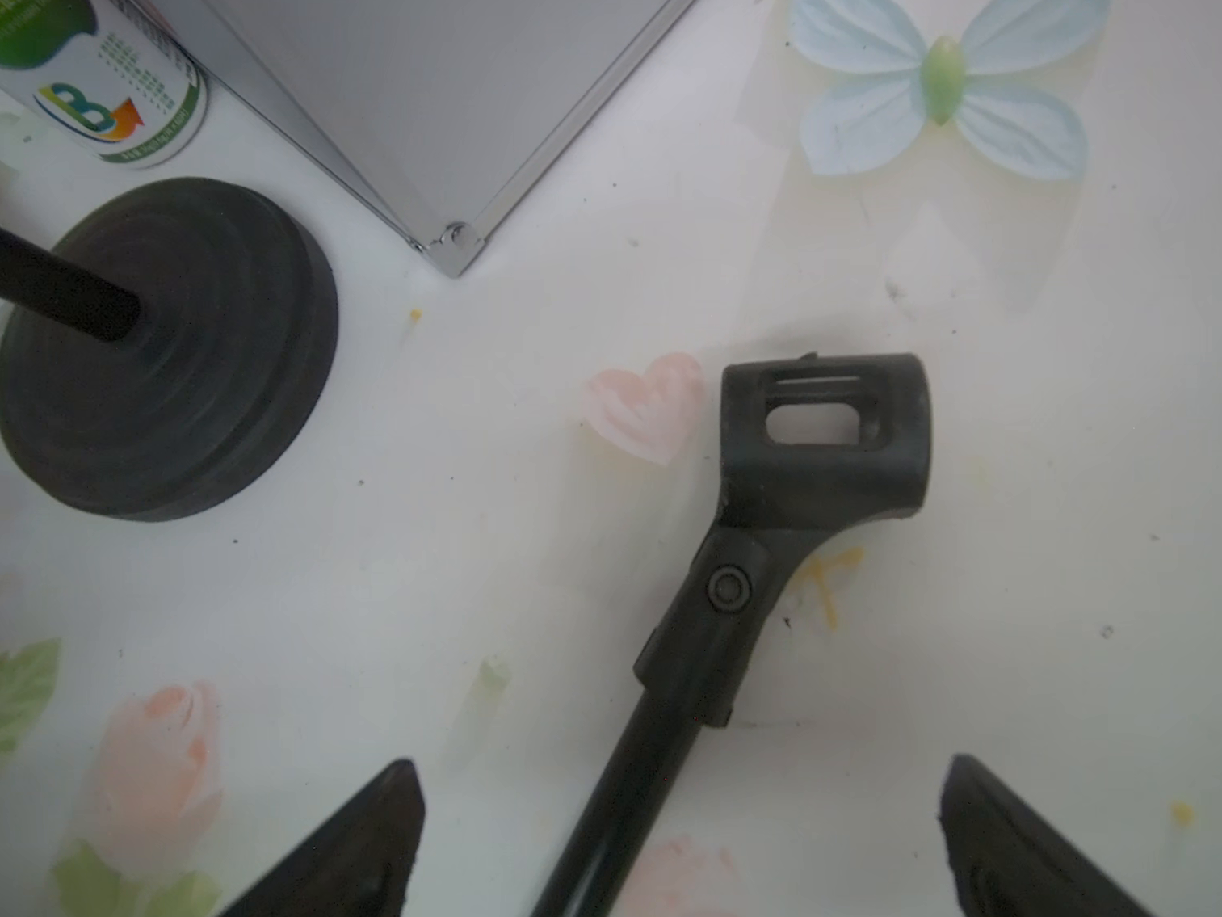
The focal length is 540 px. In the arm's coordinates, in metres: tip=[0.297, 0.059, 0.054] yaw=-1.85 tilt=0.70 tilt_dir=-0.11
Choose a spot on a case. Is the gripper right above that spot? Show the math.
Case: pixel (422, 73)
Where the gripper would land: (703, 738)
Gap right in the picture ~ -0.072 m
Gap up in the picture ~ 0.155 m
Picture right, in the arm's axes = (cos(yaw), sin(yaw)) = (cos(-1.85), sin(-1.85)) = (-0.276, -0.961)
Picture up, in the arm's axes = (-sin(yaw), cos(yaw)) = (0.961, -0.276)
Move = gap right * picture right + gap up * picture up = -0.072 * (-0.276, -0.961) + 0.155 * (0.961, -0.276) = (0.169, 0.026) m
New position = tip + move = (0.297, 0.059) + (0.169, 0.026) = (0.466, 0.085) m
Distance to move = sqrt(0.169**2 + 0.026**2) = 0.171 m
Lined up (within 0.02 m)? 0.171 >= 0.02, so no
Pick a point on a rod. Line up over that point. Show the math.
Rod: pixel (616, 813)
Where the gripper would land: (703, 738)
Gap right in the picture ~ -0.020 m
Gap up in the picture ~ -0.015 m
Picture right, in the arm's axes = (cos(yaw), sin(yaw)) = (cos(-1.85), sin(-1.85)) = (-0.276, -0.961)
Picture up, in the arm's axes = (-sin(yaw), cos(yaw)) = (0.961, -0.276)
Move = gap right * picture right + gap up * picture up = -0.020 * (-0.276, -0.961) + (-0.015) * (0.961, -0.276) = (-0.009, 0.023) m
New position = tip + move = (0.297, 0.059) + (-0.009, 0.023) = (0.288, 0.082) m
Distance to move = sqrt((-0.009)**2 + 0.023**2) = 0.025 m
Lined up before the move (within 0.02 m)? 0.025 >= 0.02, so no
